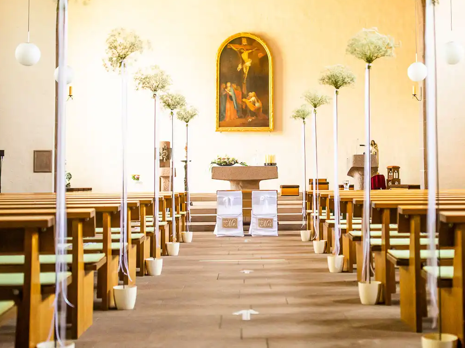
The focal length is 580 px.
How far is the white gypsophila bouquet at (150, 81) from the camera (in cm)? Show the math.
Edge pixels: (134, 80), (171, 80)
Actual span ≈ 39.7 cm
Span in the image = 171 - 134 = 37 px
Distance = focal length * actual span / span in the image = 580 * 39.7 / 37 = 622.3 cm
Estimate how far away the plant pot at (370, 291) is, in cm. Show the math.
Edge pixels: (370, 280), (370, 305)
Actual span ≈ 16.3 cm
Span in the image = 305 - 280 = 25 px
Distance = focal length * actual span / span in the image = 580 * 16.3 / 25 = 378.2 cm
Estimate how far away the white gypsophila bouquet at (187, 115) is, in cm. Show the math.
Edge pixels: (179, 120), (194, 107)
Actual span ≈ 31.3 cm
Span in the image = sqrt((194 - 179)^2 + (120 - 107)^2) = 20 px
Distance = focal length * actual span / span in the image = 580 * 31.3 / 20 = 907.7 cm
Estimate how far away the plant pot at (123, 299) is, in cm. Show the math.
Edge pixels: (125, 285), (125, 310)
Actual span ≈ 16.3 cm
Span in the image = 310 - 285 = 25 px
Distance = focal length * actual span / span in the image = 580 * 16.3 / 25 = 378.2 cm
